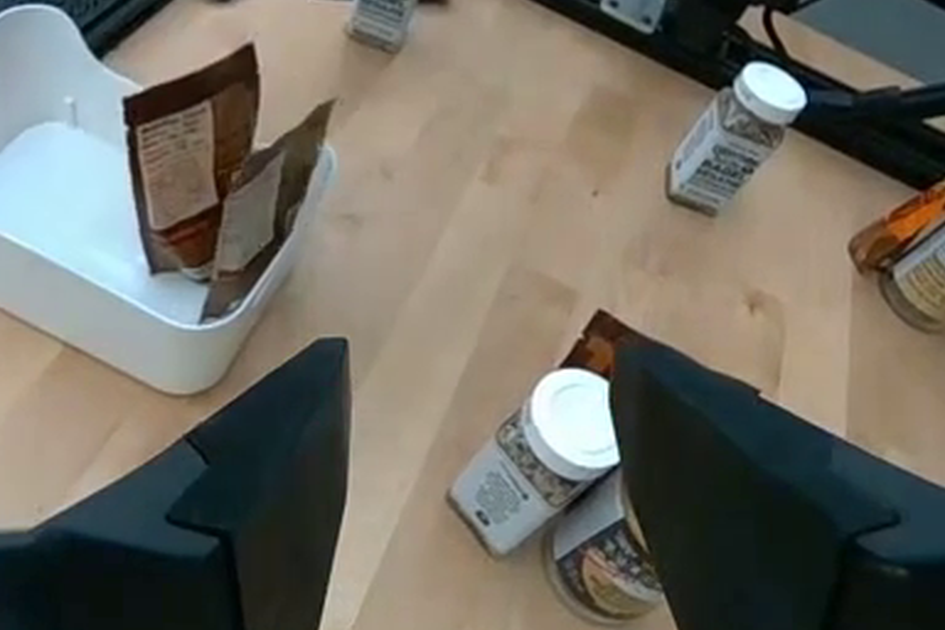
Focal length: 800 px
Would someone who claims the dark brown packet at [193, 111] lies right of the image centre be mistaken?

yes

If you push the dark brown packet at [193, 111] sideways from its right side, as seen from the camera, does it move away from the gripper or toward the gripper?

away from the gripper

